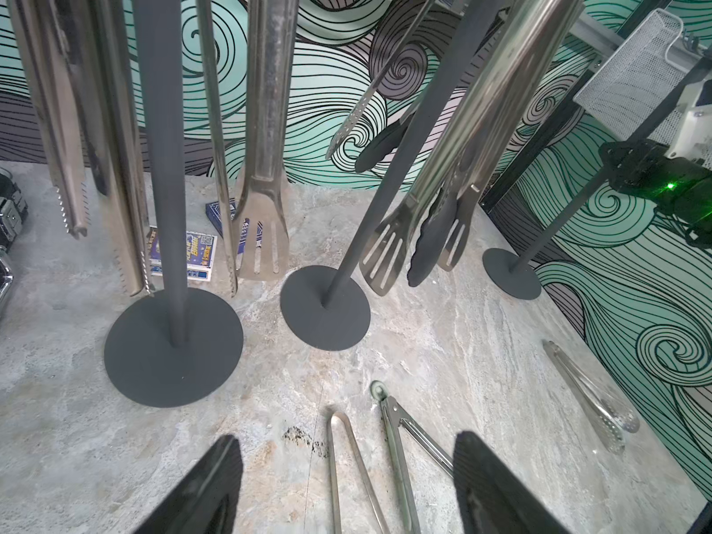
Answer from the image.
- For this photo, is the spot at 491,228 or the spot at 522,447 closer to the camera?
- the spot at 522,447
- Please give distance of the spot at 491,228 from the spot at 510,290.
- 8.0 inches
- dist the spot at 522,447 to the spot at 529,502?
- 18.1 inches
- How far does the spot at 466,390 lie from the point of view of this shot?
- 18.0 inches
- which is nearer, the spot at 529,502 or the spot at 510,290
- the spot at 529,502
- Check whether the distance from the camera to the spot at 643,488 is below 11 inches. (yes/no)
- no
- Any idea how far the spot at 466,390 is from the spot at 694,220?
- 14.0 inches
